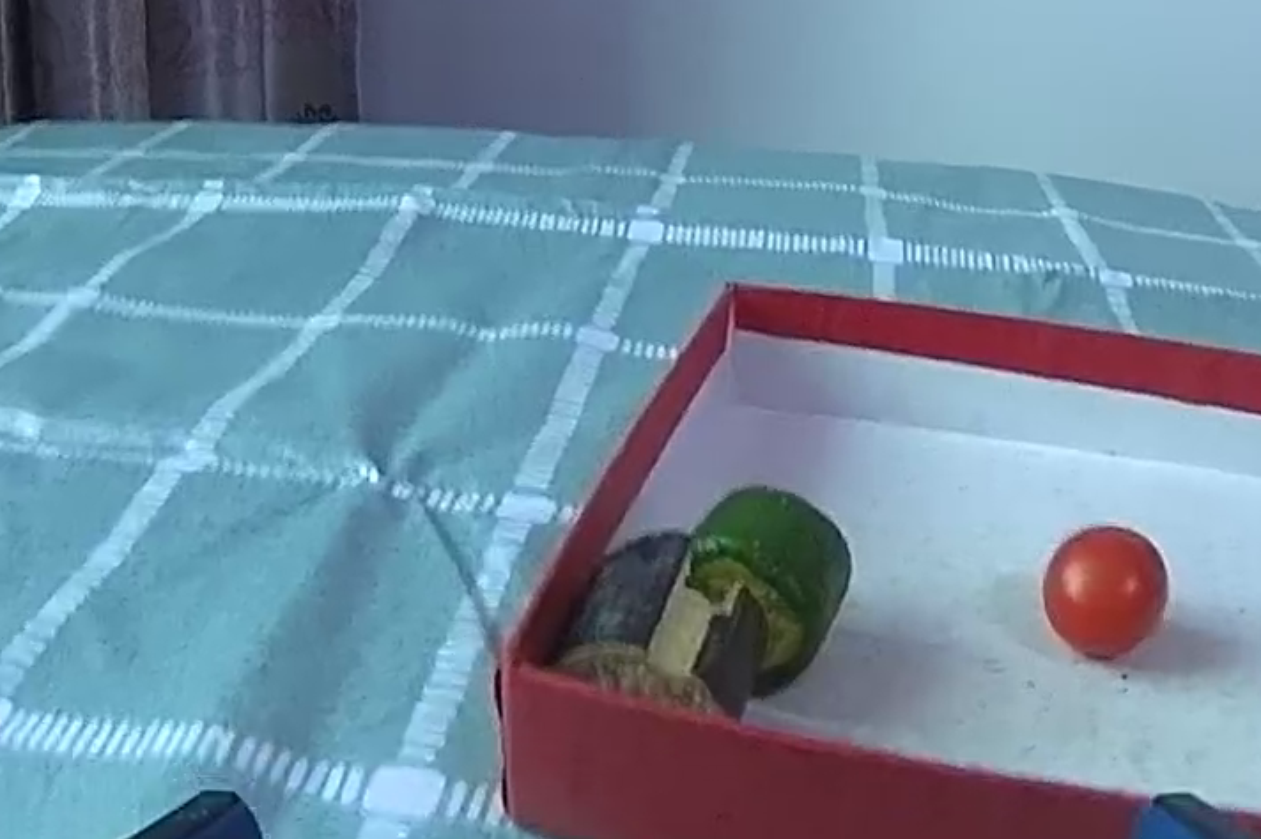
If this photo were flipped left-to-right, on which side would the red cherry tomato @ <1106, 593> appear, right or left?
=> left
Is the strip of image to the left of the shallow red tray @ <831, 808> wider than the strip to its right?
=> yes
